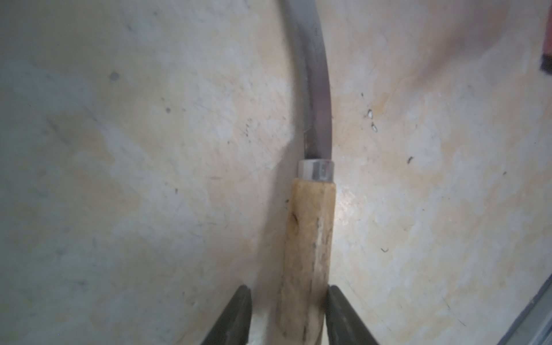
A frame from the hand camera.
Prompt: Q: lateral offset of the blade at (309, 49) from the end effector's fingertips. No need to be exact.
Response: right 1 centimeter

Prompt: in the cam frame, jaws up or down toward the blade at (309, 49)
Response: up

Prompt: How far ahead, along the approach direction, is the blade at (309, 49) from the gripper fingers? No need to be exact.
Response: 4 centimeters

